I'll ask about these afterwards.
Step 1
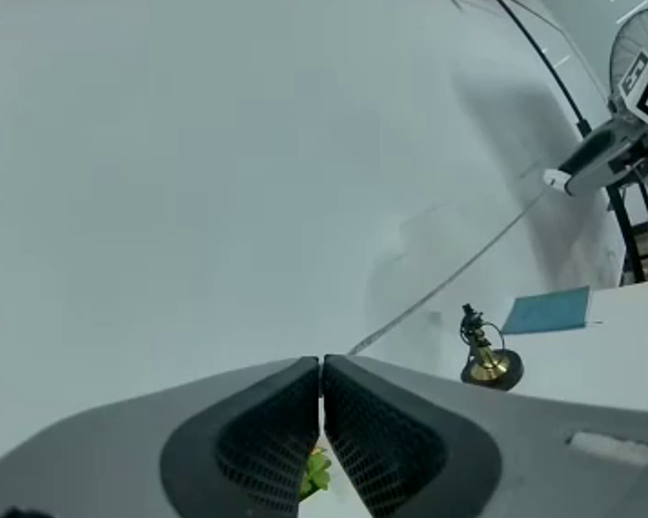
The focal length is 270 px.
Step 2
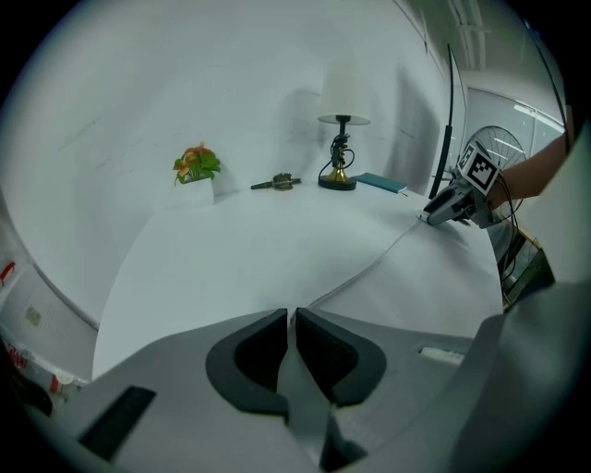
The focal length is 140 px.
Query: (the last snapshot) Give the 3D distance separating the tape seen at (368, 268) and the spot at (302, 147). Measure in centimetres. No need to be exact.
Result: Roughly 45 cm.
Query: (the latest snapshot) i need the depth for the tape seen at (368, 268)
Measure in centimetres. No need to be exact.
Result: It's roughly 17 cm from the lens.
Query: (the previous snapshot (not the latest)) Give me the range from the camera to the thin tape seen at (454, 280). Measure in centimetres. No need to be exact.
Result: Close to 66 cm.
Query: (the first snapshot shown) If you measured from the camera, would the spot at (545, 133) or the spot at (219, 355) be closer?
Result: Going with the spot at (219, 355).
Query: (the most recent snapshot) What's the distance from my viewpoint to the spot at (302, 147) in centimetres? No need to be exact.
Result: It's 44 cm away.
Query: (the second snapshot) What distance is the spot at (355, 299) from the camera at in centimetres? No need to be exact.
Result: Depth: 13 cm.
